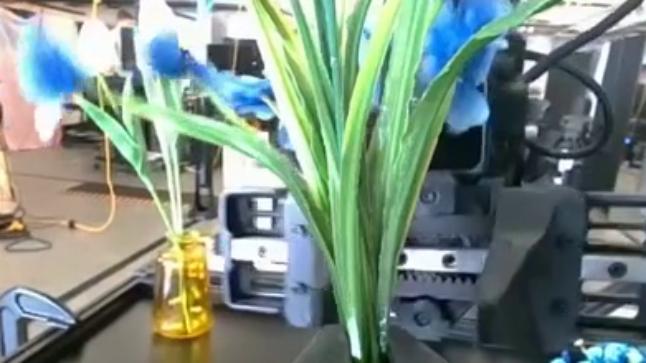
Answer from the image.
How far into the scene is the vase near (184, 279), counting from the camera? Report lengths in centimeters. around 56.9 cm
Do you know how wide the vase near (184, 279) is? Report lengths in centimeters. around 5.6 cm
